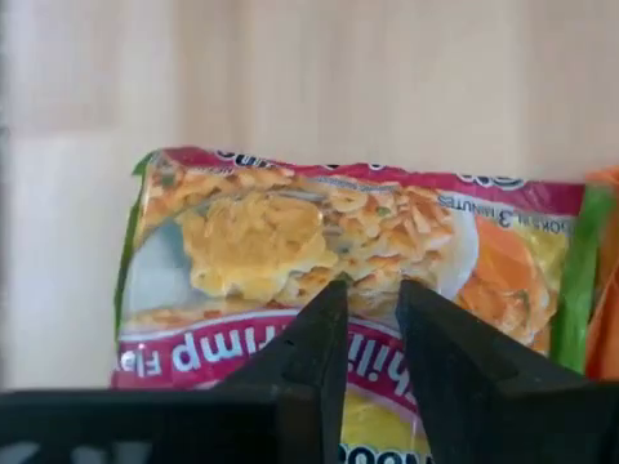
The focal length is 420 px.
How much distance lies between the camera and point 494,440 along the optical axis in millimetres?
61

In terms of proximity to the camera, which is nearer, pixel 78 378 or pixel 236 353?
pixel 236 353

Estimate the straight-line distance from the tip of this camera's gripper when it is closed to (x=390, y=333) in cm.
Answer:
1.4

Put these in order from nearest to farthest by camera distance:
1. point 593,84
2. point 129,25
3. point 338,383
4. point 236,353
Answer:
point 338,383 < point 236,353 < point 593,84 < point 129,25

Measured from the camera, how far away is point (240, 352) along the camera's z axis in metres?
0.10

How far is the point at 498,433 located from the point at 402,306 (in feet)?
0.12

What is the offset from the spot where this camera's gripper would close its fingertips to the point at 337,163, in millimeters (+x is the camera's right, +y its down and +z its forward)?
(-9, -40, 22)

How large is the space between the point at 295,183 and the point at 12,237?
0.343ft

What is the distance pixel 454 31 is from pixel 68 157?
13.2 cm

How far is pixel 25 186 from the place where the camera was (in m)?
0.14

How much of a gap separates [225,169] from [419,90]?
0.07 m

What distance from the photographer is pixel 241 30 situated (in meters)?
0.14

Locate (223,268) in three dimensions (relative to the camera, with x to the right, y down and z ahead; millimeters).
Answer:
(-20, 9, 100)

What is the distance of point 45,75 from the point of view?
0.15 m

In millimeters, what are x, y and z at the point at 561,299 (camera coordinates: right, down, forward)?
(64, 17, 101)

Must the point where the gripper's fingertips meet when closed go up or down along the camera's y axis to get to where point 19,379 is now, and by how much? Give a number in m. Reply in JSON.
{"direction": "down", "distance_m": 0.029}

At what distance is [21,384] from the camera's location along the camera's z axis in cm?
14.1

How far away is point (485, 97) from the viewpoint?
12.6 centimetres

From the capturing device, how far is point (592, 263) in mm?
102

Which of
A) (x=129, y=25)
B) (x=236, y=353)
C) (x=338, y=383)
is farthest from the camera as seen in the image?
(x=129, y=25)

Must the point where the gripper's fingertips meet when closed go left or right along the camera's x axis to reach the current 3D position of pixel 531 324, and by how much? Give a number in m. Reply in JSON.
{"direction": "right", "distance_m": 0.037}

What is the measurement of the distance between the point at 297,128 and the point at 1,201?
0.10m

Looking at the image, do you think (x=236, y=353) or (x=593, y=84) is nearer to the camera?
(x=236, y=353)

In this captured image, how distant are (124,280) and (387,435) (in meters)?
0.07

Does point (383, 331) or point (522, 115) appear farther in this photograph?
point (522, 115)

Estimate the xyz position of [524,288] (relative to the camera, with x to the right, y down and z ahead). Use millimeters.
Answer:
(53, 14, 99)

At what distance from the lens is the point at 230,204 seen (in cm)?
10.2
